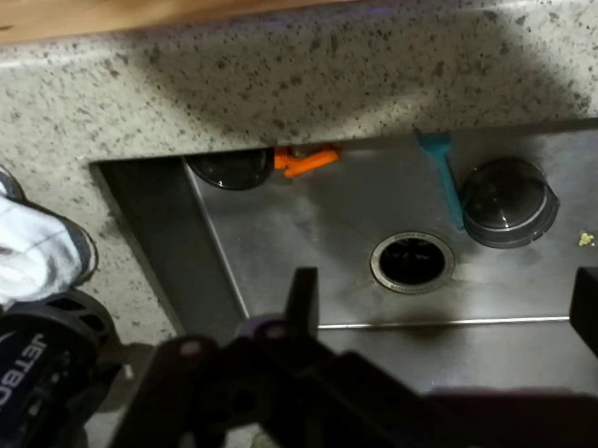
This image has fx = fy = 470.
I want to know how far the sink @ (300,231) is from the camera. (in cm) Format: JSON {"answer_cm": 62.7}
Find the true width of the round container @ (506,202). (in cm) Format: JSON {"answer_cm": 10.5}
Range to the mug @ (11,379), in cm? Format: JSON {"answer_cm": 39.6}
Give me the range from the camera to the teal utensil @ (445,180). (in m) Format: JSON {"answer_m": 0.558}
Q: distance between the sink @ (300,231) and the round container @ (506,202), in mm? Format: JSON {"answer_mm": 263}
